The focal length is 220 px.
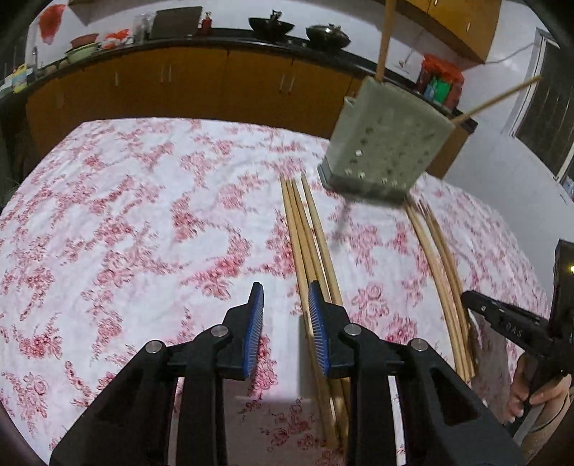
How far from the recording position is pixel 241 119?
4.175 ft

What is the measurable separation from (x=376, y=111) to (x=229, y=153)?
7.29 inches

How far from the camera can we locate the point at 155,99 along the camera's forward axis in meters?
1.066

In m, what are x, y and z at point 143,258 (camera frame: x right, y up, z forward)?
(-0.113, -0.021, 0.148)

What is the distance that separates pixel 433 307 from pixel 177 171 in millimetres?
315

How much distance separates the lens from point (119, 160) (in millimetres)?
214

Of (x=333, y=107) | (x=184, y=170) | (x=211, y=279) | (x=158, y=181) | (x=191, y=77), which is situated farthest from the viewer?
(x=333, y=107)

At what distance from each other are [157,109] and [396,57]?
196.6 centimetres

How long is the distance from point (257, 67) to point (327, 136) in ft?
2.159

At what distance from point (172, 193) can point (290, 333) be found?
0.171m

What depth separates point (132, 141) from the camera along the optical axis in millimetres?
247

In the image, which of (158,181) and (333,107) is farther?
(333,107)

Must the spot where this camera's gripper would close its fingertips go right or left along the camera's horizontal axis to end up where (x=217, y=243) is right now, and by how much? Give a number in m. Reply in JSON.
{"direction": "left", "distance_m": 0.056}

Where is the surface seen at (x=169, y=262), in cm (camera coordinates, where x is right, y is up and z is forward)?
(-9.1, -2.3, 15.4)

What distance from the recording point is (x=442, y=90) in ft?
4.182

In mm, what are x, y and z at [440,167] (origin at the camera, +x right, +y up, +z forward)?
(1350, 577, 1544)

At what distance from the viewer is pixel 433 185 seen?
393mm

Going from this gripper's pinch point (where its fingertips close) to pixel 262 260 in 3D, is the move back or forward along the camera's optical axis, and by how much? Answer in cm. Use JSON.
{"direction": "forward", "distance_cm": 4.7}

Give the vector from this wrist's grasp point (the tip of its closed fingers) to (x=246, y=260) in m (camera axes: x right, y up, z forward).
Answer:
(-0.031, 0.013, 0.043)

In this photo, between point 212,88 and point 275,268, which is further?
point 212,88

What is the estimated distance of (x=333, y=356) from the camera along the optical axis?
6.6 centimetres

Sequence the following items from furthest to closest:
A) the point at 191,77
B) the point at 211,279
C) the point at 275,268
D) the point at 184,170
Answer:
the point at 191,77 → the point at 184,170 → the point at 275,268 → the point at 211,279

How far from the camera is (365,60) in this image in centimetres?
135.7

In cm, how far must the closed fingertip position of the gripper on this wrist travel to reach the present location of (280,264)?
4.9

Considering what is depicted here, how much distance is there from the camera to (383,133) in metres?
0.204

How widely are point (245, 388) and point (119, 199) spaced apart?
0.671 ft

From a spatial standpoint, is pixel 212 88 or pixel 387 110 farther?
pixel 212 88
